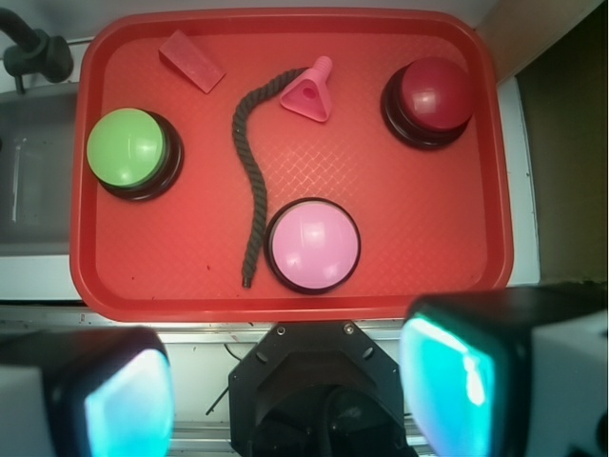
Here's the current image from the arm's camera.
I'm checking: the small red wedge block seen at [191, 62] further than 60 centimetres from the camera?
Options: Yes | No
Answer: No
